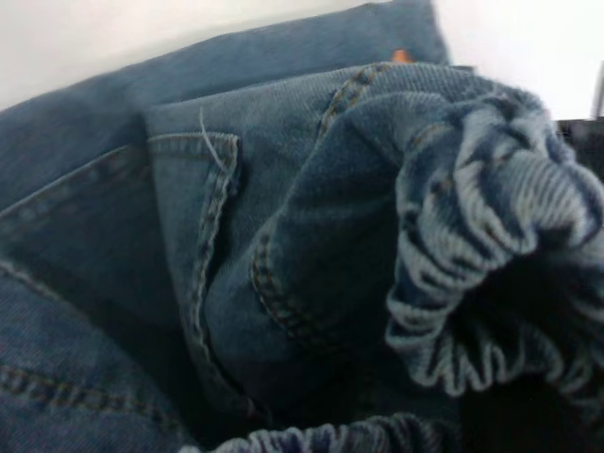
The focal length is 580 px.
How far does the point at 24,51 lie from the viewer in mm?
253

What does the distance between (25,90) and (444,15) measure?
1.066ft

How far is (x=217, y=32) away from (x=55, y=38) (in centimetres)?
8.9

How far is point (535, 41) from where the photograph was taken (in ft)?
1.763

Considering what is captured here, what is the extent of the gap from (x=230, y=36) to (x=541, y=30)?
0.353 metres

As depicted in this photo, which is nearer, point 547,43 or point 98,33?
point 98,33

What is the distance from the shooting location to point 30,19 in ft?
0.843

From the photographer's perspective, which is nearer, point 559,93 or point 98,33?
point 98,33

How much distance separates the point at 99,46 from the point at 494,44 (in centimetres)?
34.3

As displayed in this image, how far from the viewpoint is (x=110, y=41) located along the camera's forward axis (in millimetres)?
279

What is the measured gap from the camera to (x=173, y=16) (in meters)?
0.303

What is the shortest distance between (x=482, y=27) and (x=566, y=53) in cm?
13.9

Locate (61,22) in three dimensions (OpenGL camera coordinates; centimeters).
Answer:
(-11.2, 9.6, -26.5)

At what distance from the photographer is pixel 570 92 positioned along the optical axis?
570 millimetres

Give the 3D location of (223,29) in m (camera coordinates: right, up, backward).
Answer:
(-0.047, 0.113, -0.323)

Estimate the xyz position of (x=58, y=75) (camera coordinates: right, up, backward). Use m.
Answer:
(-0.112, 0.071, -0.262)

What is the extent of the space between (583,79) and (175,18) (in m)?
0.453

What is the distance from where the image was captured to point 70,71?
0.870 ft

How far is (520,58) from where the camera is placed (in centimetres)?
51.7

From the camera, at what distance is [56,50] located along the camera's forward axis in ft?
0.860
